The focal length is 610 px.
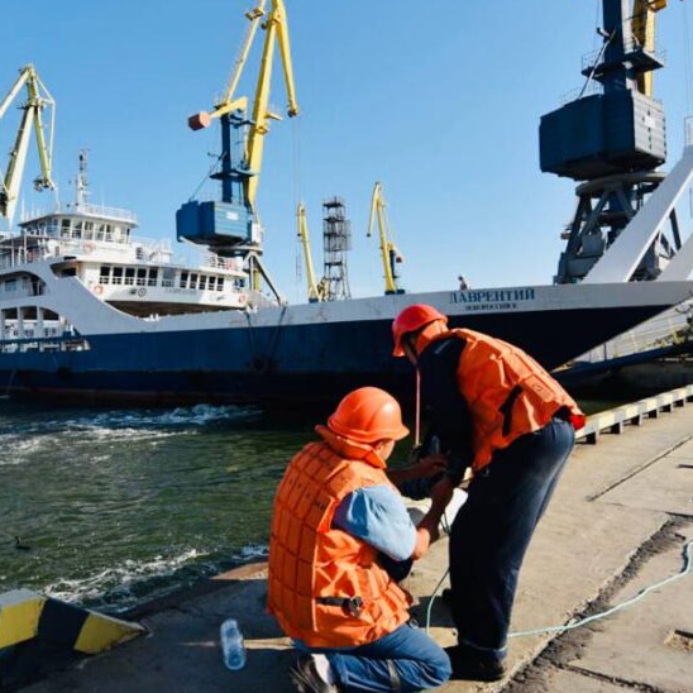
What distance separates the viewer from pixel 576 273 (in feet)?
80.9

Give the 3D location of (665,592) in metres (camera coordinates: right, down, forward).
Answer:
(1.67, 1.29, 3.33)

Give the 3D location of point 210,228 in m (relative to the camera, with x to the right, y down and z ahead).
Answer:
(-5.49, -4.77, 24.41)

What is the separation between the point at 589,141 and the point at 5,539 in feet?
72.6

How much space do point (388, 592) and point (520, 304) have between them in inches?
525

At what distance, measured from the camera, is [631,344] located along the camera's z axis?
2241 cm

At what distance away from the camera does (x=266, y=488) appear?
352 inches

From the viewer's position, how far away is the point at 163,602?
329 cm

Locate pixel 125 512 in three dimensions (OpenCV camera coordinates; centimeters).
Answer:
(-282, 212, 777)

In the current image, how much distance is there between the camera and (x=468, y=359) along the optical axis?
2.44m

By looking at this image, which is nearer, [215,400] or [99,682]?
[99,682]

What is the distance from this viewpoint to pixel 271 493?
341 inches

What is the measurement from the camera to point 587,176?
23.6 m

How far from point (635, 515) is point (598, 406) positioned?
15017 millimetres

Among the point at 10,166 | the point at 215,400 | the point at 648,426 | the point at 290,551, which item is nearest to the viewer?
the point at 290,551

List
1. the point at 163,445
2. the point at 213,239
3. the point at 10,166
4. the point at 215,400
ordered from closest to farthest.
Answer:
the point at 163,445 < the point at 215,400 < the point at 213,239 < the point at 10,166

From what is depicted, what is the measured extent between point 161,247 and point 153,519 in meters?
20.2

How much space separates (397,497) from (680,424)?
917cm

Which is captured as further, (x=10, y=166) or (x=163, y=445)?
(x=10, y=166)

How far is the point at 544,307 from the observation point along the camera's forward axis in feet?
48.1

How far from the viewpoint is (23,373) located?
2473cm

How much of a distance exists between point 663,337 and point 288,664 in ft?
77.9

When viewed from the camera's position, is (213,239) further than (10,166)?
No
